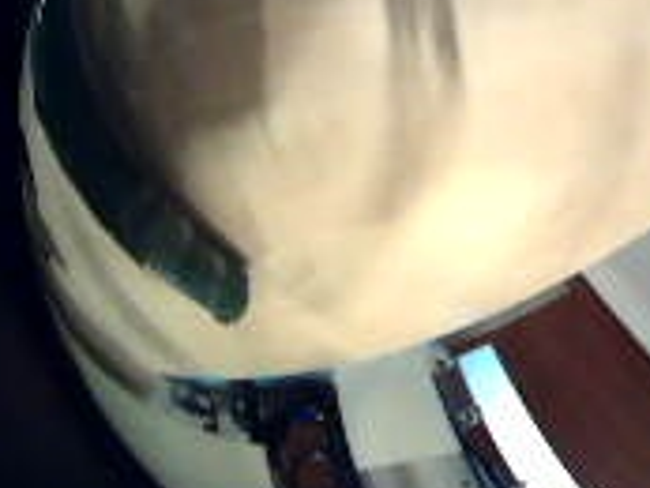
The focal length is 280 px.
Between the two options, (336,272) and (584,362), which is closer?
(336,272)

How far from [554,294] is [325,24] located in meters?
1.79

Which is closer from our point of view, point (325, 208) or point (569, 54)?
point (569, 54)

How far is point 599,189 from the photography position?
109 mm

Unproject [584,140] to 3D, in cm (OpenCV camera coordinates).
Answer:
(11.5, -4.2, 8.7)

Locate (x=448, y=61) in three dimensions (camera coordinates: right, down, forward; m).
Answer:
(0.035, -0.059, 0.076)

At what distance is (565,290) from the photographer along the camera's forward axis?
1285 mm

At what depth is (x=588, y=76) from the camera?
6.5 centimetres

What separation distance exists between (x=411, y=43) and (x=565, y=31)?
61mm

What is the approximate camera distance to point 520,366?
1.29 metres

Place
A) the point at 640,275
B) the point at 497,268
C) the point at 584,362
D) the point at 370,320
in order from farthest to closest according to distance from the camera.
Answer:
the point at 584,362, the point at 640,275, the point at 370,320, the point at 497,268

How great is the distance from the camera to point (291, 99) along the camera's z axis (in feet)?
0.31

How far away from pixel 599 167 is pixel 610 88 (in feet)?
0.16

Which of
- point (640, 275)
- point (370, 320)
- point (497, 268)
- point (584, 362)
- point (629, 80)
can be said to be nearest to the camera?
point (629, 80)

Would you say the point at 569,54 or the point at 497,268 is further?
the point at 497,268

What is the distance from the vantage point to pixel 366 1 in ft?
0.23

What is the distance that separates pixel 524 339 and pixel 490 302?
60.18 inches

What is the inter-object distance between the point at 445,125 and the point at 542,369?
5.376 ft

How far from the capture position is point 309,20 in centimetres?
7.6

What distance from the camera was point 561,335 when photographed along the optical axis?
1.21 metres

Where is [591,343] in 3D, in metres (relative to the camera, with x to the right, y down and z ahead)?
(1.183, 0.666, 1.074)

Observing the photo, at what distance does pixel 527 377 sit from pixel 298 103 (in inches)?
65.18

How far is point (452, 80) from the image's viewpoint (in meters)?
0.08
